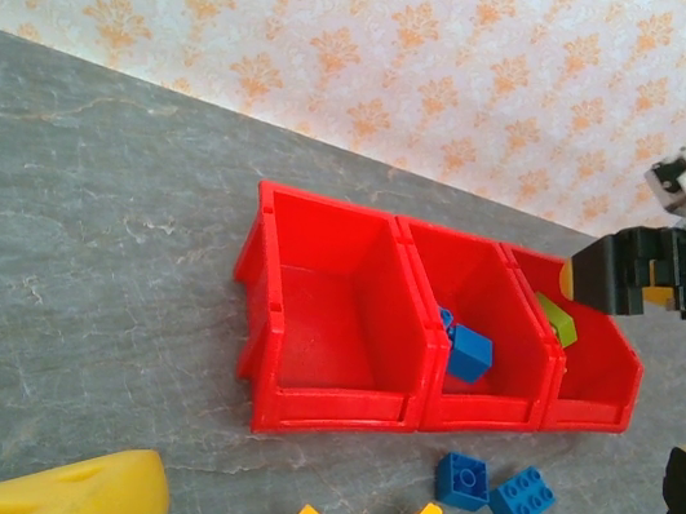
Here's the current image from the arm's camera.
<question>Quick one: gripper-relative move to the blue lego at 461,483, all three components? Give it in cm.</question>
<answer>For the jaws to reach the blue lego at 461,483, they need to travel 3.6 centimeters right, 21.5 centimeters down and 19.7 centimeters forward.</answer>
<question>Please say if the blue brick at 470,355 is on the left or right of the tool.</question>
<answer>To center on the blue brick at 470,355, the arm must translate right.</answer>
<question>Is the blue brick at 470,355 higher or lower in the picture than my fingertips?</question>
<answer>The blue brick at 470,355 is higher in the picture.</answer>
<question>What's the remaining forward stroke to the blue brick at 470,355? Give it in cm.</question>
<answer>Measured along the approach axis, the fingertips are short of the blue brick at 470,355 by 30.2 centimeters.</answer>
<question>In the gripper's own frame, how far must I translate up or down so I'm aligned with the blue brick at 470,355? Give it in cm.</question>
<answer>The up/down offset of the blue brick at 470,355 from the tool axis, in the gripper's own frame, is 17.5 centimeters down.</answer>
